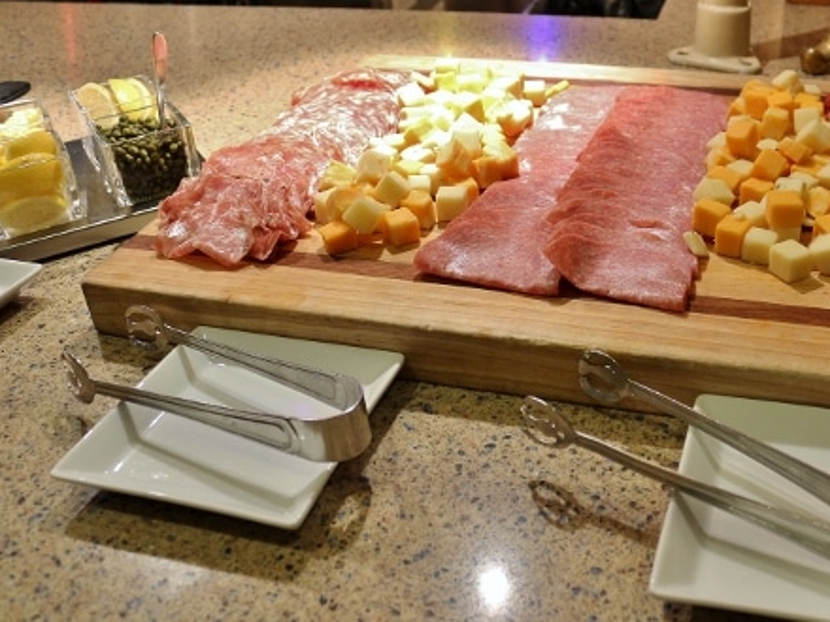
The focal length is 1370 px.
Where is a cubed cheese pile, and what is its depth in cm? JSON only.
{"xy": [431, 155], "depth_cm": 91.9}
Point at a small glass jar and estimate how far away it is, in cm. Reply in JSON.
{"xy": [140, 149], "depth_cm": 90.0}
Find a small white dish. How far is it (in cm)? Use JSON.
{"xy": [210, 449], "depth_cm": 70.0}
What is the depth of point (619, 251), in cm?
79.6
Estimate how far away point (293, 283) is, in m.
0.797
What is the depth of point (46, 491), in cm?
69.9
